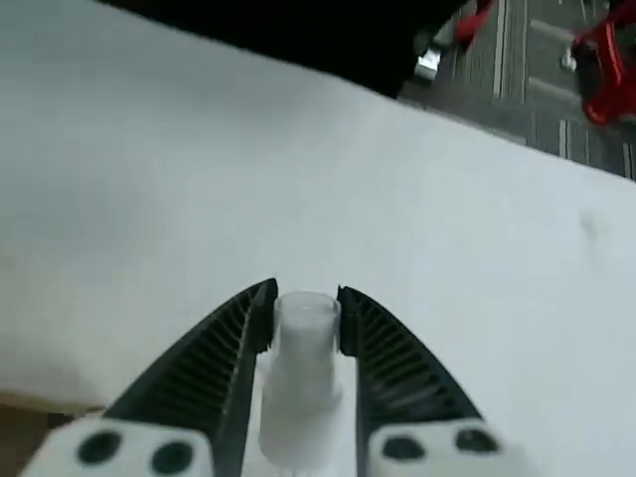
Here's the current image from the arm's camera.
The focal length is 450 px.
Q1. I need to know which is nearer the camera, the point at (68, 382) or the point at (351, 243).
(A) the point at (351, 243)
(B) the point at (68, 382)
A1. (B) the point at (68, 382)

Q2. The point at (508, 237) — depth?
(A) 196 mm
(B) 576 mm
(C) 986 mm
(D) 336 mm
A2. (D) 336 mm

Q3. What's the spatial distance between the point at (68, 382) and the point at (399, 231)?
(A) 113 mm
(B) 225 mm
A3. (B) 225 mm

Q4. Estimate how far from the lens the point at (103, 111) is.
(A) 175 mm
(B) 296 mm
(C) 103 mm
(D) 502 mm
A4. (B) 296 mm

